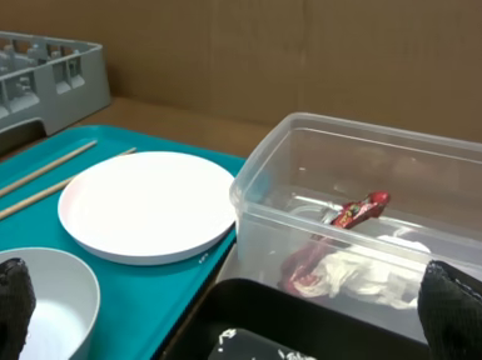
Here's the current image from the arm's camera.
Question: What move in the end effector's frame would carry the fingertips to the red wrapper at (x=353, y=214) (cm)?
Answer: right 11.1, down 14.0, forward 22.1

